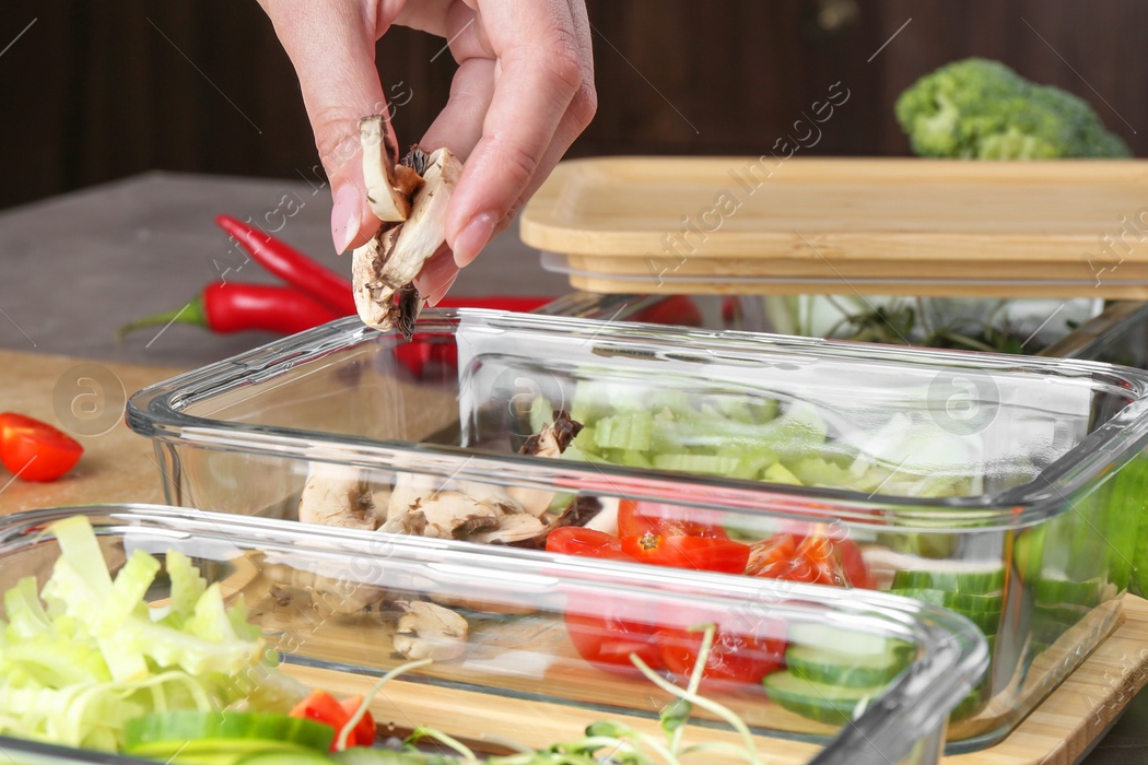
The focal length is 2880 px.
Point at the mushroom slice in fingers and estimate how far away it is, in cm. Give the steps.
Position in the image: (400, 236)
Edge pixels: (386, 330), (413, 149)
Span in the image = √((413 - 386)² + (330 - 149)²) = 183 px
Real span ≈ 5.2 cm
Depth = focal length × real span / span in the image = 2880 × 5.2 / 183 = 81.8 cm
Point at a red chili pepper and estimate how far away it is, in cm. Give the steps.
Position in the image: (246, 310)
Edge pixels: (116, 333), (335, 313)
Span in the image = √((335 - 116)² + (333 - 313)²) = 220 px
Real span ≈ 8.3 cm
Depth = focal length × real span / span in the image = 2880 × 8.3 / 220 = 108.7 cm
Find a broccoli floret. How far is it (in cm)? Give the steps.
Position in the image: (999, 117)
Edge pixels: (899, 101), (1127, 146)
Span in the image = √((1127 - 899)² + (146 - 101)²) = 232 px
Real span ≈ 9.1 cm
Depth = focal length × real span / span in the image = 2880 × 9.1 / 232 = 113.0 cm
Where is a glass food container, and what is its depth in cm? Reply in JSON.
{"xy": [908, 319], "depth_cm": 99.6}
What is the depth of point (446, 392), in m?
0.84
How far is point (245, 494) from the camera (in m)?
0.77
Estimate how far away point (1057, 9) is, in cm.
162.3
